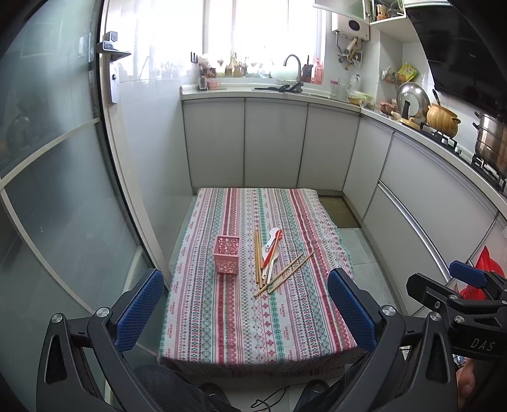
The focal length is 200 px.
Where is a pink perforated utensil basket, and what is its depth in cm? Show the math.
Location: (222, 255)
Edges: (213, 254), (238, 255)
Span in pixels = sqrt((238 - 213)^2 + (255 - 254)^2) = 25 px
Actual span: about 7.2 cm
Depth = focal length * actual span / span in pixels = 200 * 7.2 / 25 = 57.6 cm
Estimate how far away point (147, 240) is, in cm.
52.7
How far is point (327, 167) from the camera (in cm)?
136.0
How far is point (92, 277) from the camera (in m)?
0.284
